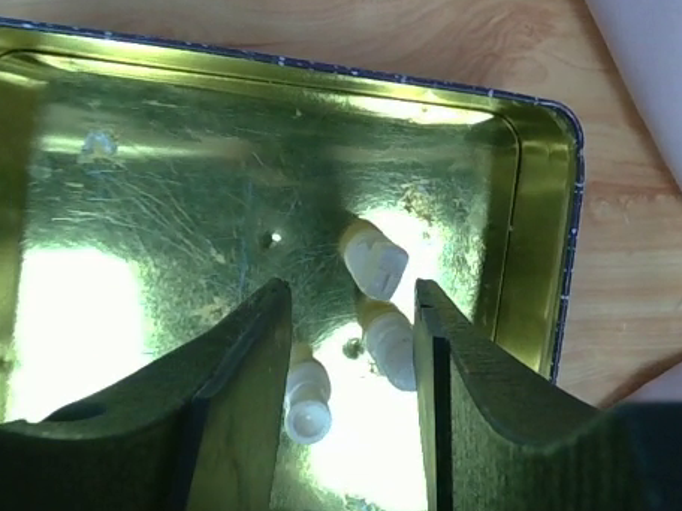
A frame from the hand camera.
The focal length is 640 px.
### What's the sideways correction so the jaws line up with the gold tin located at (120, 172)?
Left by 7 cm

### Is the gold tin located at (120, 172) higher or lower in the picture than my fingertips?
Higher

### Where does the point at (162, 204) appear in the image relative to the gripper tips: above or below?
Above

